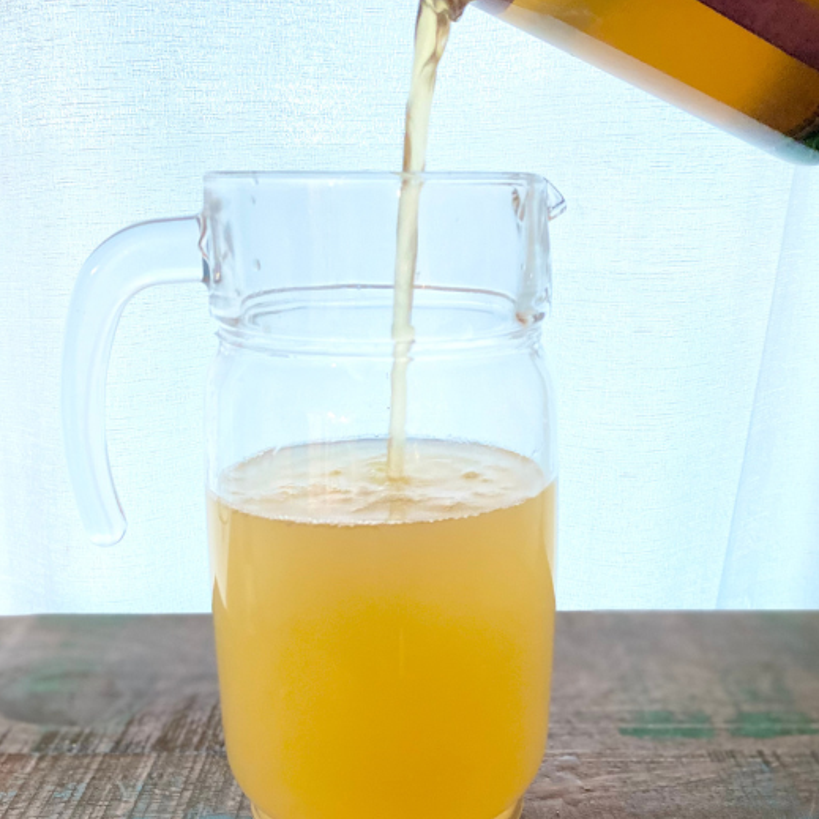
Taking its longest dimension, the glass rim measures about 10.2 cm.
In the real world, the longest dimension of the pitcher handle is about 10.6 cm.
